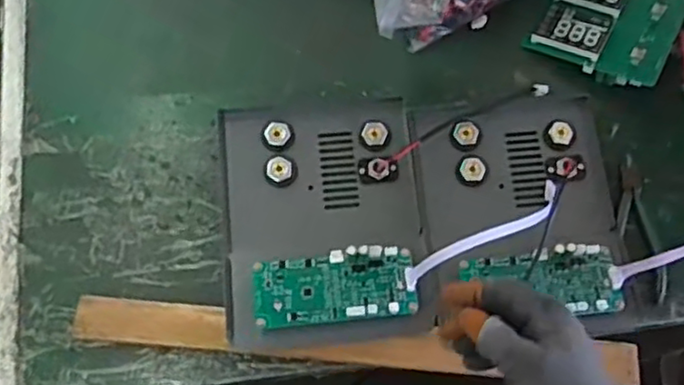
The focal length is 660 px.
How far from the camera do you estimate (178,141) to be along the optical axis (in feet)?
2.13

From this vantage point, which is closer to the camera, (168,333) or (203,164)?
(168,333)

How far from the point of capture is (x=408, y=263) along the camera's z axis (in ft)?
1.90

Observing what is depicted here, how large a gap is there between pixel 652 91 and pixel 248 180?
0.42m

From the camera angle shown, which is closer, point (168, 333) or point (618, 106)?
point (168, 333)

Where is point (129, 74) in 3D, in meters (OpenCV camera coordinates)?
(-0.216, -0.120, 0.684)

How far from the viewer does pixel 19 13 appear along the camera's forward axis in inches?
27.93

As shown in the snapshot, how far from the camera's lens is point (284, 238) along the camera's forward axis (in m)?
0.62

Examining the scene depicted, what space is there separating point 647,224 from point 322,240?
0.999ft

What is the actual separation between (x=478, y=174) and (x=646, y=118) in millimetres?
191

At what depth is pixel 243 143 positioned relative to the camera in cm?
62.7

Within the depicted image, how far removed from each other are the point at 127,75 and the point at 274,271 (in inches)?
10.60

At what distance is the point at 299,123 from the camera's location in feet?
2.10

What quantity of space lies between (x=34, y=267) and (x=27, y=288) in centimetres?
2.0

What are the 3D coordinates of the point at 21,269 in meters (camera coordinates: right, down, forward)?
(-0.293, 0.071, 0.614)

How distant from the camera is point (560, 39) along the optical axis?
2.185 feet

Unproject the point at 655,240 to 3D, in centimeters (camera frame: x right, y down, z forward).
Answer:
(29.0, 4.4, 59.3)

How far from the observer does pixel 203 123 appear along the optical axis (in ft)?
2.14

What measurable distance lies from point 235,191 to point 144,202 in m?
0.09

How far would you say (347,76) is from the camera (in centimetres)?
68.7
